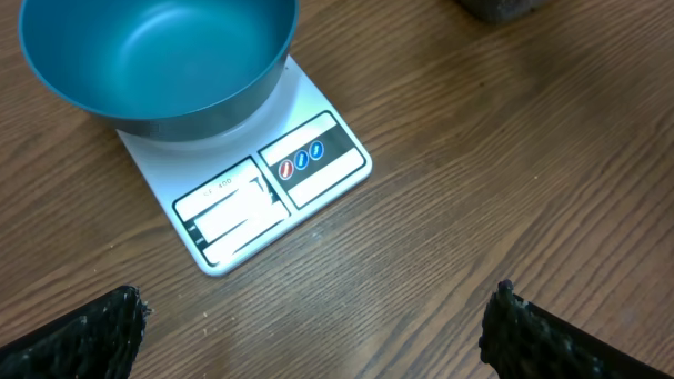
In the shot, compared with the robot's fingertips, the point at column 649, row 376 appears lower.
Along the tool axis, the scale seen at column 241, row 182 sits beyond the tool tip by 0.169 m.
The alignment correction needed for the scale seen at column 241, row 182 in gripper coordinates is 0.058 m left and 0.047 m down.
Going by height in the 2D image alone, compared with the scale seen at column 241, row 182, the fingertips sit lower.
